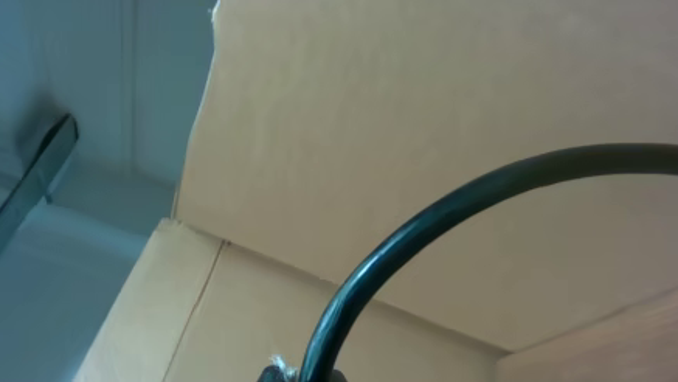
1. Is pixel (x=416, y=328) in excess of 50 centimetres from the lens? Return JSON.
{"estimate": true}
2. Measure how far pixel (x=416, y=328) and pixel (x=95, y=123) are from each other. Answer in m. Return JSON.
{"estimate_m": 3.572}
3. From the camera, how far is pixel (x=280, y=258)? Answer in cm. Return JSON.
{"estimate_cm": 99.7}
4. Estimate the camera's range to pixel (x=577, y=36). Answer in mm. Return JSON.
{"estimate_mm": 483}
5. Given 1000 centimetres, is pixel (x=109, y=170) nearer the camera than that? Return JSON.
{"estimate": true}
